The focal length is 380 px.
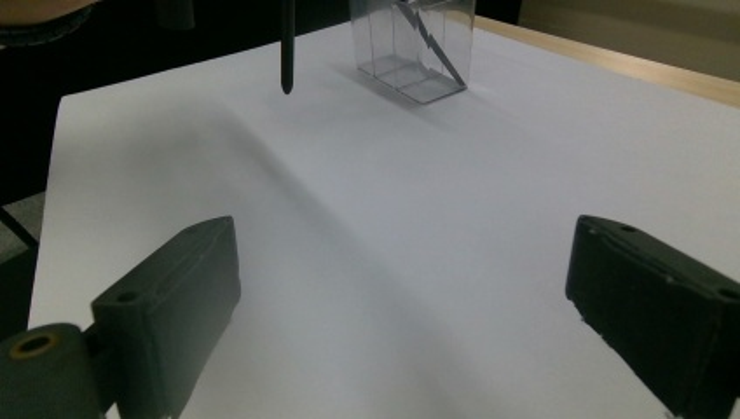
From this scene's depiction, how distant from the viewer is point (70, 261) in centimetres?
24.3

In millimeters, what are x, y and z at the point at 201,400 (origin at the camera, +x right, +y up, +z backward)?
(-74, -85, -167)

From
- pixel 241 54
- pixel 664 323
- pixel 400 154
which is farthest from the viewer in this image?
pixel 241 54

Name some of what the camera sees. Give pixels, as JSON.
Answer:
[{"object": "clear plastic box", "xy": [419, 53]}]

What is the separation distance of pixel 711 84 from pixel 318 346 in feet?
1.47

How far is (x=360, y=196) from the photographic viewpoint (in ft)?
0.86

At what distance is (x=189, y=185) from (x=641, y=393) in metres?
0.30

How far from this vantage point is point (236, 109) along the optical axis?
0.38 metres

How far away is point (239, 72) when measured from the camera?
0.46 m

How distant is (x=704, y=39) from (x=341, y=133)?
1275 mm

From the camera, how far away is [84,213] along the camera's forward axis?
0.28m

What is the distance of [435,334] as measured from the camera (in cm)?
18.0

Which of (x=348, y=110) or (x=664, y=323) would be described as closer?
(x=664, y=323)

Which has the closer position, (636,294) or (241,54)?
(636,294)

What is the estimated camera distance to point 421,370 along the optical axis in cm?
16.7

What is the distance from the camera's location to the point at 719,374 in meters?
0.06

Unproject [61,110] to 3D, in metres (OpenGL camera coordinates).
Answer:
(-0.349, 0.112, -0.427)

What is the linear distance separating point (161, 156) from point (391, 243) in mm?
230
